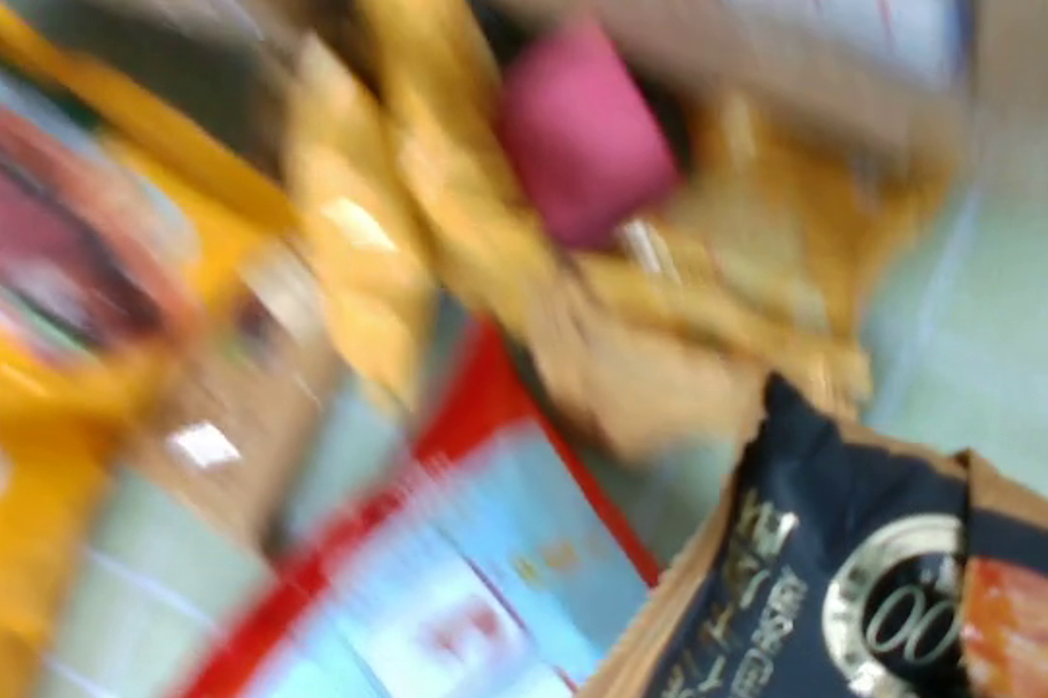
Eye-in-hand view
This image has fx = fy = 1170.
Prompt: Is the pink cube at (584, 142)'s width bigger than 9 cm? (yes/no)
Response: no

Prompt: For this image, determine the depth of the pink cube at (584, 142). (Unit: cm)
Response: 30.8 cm

